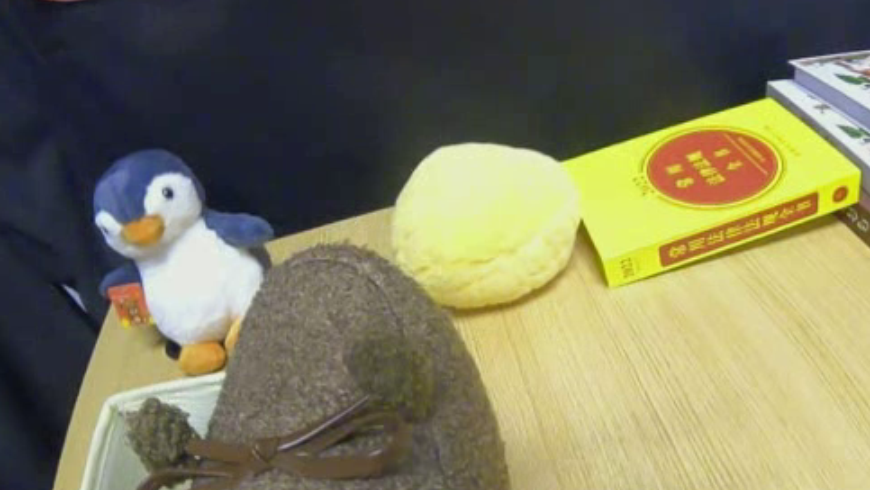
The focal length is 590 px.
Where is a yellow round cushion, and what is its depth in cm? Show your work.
Position in the image: (490, 204)
Endpoints: (391, 226), (577, 226)
Size in pixels = 577 - 391 = 186 px
Real size ≈ 15.7 cm
Distance = focal length × real size / size in pixels = 590 × 15.7 / 186 = 49.8 cm
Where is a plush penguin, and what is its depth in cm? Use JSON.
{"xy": [193, 249], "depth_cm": 47.9}
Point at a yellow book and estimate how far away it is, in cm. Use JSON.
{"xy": [730, 177], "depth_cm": 52.7}
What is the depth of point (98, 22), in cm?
55.9
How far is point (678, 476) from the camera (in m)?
0.36
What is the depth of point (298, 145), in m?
0.72
